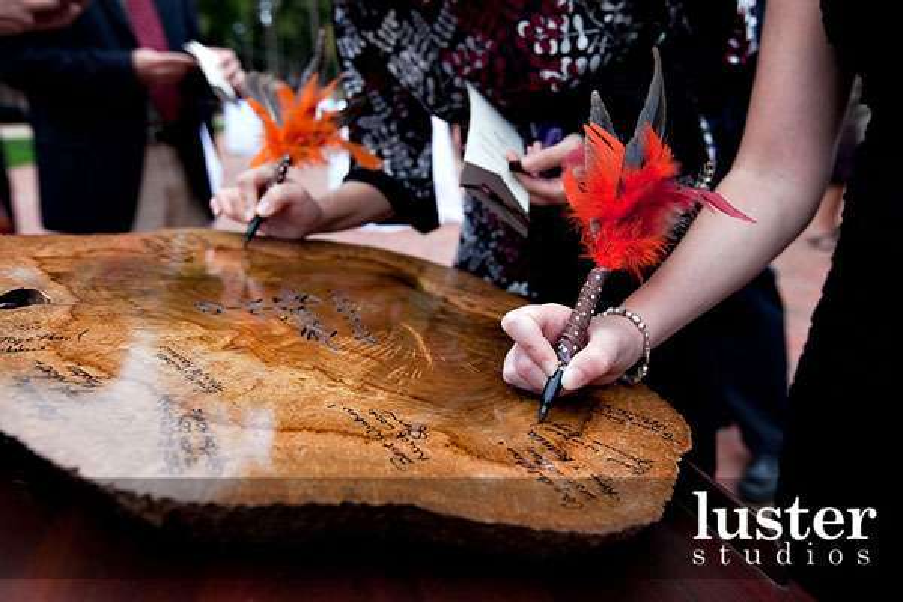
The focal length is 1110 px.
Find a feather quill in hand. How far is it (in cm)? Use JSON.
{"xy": [298, 127], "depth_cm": 121.9}
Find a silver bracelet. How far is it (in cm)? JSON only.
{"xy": [646, 343], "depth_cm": 87.2}
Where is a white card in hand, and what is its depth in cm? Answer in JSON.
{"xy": [494, 163], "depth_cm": 95.8}
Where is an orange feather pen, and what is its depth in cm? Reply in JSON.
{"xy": [623, 211], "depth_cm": 86.3}
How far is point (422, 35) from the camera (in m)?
1.132
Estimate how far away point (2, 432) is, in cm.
70.6
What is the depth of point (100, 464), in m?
0.689
